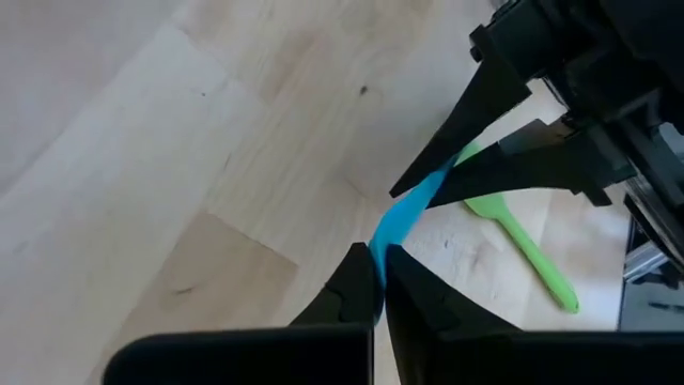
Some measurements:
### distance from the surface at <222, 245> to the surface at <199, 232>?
0.009 m

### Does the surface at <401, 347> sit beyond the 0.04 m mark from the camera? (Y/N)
Y

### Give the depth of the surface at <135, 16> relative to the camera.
0.111 m

